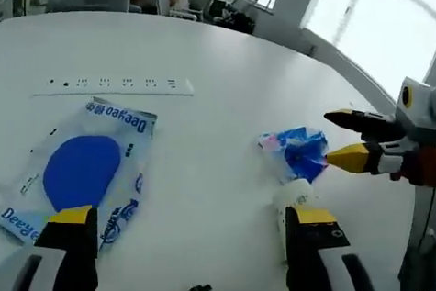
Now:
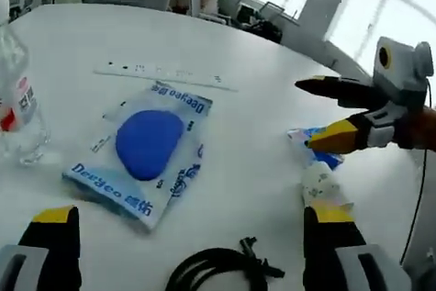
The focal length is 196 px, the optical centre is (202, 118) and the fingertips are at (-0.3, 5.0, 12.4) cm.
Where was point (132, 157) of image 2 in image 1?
[60, 197]
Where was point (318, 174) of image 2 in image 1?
[295, 197]
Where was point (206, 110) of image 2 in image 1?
[149, 127]
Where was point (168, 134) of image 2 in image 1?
[102, 164]
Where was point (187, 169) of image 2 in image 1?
[123, 207]
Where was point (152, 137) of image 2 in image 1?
[84, 170]
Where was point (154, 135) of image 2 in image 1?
[86, 167]
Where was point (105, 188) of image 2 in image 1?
[31, 236]
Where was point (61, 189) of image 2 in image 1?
out of view
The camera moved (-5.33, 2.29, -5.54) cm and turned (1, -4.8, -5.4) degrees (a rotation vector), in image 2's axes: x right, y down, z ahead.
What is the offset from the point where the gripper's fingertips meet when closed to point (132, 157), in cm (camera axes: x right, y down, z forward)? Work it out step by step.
Same point in image 1: (60, 197)
Lens distortion: too large to triangulate
Depth ~ 20.7 cm
Right of the camera ~ -7.9 cm
Down from the camera ~ 4.4 cm
From the fingertips = (right, down, depth) - fingertips = (-7.9, 4.4, 20.7) - (-0.3, 5.0, 12.4) = (-7.6, -0.6, 8.3) cm
Between the fingers? no
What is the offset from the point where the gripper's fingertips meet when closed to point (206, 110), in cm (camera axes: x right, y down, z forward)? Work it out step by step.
Same point in image 1: (149, 127)
Lens distortion: small
Without the rotation = (149, 127) rotated by (-1, 4.8, 5.4) degrees = (165, 126)
Parallax in x = 165 - 206 = -41 px
Pixels from centre = 165 - 202 = -37 px
Depth = (focal length * move right - pixels from centre * move ahead) / parallax = (196 * (-5.33) - (-37) * (-5.54)) / (-41) = (-1044.68 - 204.98) / (-41) = -1249.66 / (-41) = 30.5 cm
Right of the camera = (x - centre x) * depth / focal length = (206 - 202) * 30.5 / 196 = 0.6 cm
Down from the camera = (y - centre y) * depth / focal length = (110 - 118) * 30.5 / 196 = -1.2 cm
From the fingertips = (right, down, depth) - fingertips = (0.6, -1.2, 30.5) - (-0.3, 5.0, 12.4) = (0.9, -6.2, 18.1) cm
Between the fingers? no
